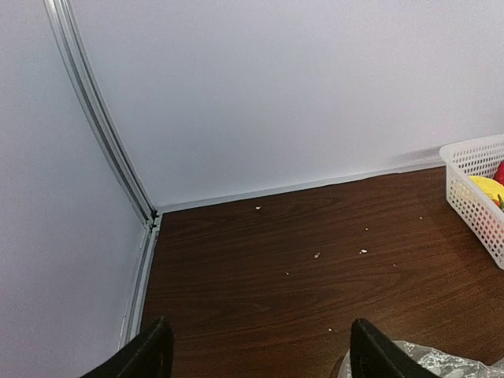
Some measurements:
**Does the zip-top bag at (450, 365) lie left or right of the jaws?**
Right

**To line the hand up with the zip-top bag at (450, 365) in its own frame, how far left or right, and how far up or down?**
Right 222 millimetres, down 178 millimetres

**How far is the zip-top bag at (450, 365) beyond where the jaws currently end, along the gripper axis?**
50 millimetres

